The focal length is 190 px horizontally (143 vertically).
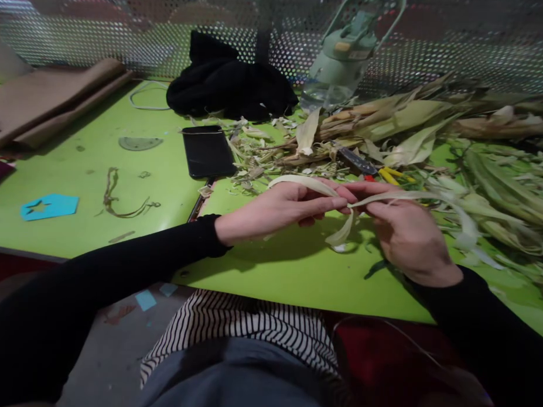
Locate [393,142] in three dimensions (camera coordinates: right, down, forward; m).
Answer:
(0.231, -0.156, 0.389)

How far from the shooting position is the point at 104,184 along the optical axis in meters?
0.271

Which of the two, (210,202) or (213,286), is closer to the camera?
(213,286)

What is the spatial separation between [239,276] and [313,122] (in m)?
0.343

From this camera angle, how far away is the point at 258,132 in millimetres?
371

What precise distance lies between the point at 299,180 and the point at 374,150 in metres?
0.224

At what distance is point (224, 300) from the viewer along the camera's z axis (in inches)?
17.68

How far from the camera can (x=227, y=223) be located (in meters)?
0.170

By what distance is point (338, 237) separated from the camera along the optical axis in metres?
0.220

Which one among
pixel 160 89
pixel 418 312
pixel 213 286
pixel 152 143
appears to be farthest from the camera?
pixel 160 89

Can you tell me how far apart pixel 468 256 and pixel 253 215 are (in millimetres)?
318

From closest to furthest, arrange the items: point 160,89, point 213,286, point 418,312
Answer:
1. point 213,286
2. point 418,312
3. point 160,89

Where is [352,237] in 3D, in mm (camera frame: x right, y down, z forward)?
(111, 64, 279)

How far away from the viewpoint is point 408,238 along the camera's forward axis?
0.174m

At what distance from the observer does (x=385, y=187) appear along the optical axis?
0.196 metres

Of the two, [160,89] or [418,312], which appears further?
[160,89]

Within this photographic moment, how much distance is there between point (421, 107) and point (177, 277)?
534 mm

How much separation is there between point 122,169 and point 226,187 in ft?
0.639

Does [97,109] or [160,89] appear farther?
[160,89]

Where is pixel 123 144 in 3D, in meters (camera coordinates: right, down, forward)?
(-0.290, -0.153, 0.329)

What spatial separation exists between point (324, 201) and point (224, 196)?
0.161 meters

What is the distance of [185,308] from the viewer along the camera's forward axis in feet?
1.424

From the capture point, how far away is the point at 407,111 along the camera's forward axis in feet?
1.164
